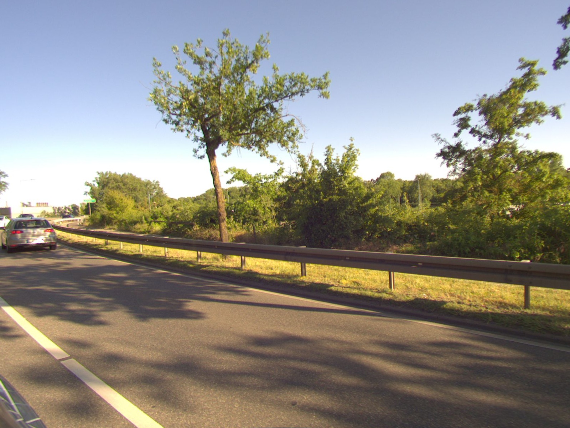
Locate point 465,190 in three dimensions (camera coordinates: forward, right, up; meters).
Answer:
(14.74, 7.51, 0.95)

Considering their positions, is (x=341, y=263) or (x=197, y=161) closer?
(x=341, y=263)

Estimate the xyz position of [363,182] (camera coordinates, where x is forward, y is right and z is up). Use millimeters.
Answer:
(11474, 2537, 996)

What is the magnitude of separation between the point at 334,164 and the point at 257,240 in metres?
4.55

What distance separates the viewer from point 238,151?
524 inches

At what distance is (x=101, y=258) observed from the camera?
13.3 m

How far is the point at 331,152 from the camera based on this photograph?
11809 millimetres

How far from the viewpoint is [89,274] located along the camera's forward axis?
380 inches

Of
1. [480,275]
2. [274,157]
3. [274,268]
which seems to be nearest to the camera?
[480,275]

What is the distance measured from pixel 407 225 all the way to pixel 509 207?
413 cm

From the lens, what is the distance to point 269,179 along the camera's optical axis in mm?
16885

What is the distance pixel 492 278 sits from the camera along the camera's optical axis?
15.8ft

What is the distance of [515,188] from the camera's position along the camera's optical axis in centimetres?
1287

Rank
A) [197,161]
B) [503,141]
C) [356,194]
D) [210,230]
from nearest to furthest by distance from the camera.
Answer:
[197,161] < [356,194] < [503,141] < [210,230]

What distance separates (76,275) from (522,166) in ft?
49.7

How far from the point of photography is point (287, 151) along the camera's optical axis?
1056 centimetres

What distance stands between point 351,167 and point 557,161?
7.72m

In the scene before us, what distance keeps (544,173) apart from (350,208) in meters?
7.75

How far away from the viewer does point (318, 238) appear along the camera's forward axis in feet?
38.8

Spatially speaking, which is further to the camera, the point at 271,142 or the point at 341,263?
the point at 271,142

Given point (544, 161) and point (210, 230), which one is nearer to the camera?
point (544, 161)

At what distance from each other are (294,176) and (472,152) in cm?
819

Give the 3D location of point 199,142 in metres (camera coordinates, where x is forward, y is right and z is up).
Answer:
(10.39, -2.50, 2.04)
